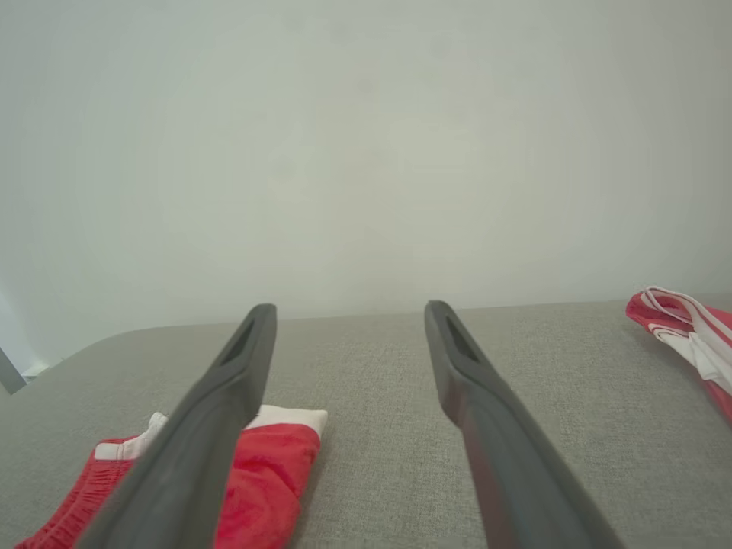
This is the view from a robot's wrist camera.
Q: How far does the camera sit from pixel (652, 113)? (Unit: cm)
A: 43.1 cm.
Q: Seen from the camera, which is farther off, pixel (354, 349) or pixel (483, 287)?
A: Pixel (483, 287).
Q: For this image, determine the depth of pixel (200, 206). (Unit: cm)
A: 66.3 cm.
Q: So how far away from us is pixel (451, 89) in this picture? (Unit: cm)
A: 48.4 cm.
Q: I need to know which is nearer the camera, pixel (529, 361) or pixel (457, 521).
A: Pixel (457, 521).
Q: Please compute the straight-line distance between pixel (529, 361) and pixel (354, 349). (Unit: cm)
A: 16.9 cm.
